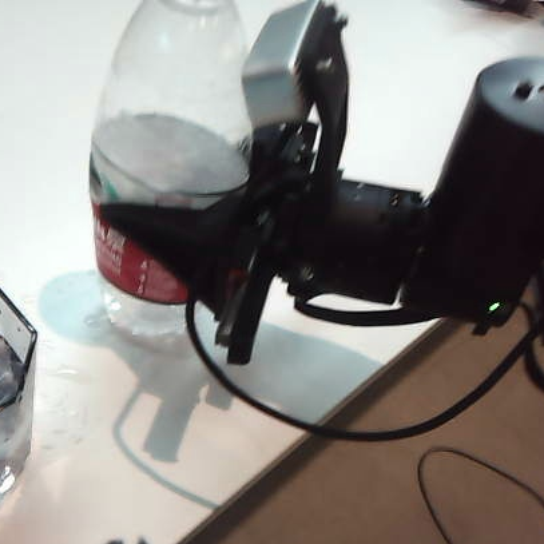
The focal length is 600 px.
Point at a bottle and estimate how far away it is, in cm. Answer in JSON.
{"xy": [170, 137], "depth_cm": 26.9}
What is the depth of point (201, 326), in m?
0.396
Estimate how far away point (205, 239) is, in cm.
28.2
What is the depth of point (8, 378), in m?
0.300
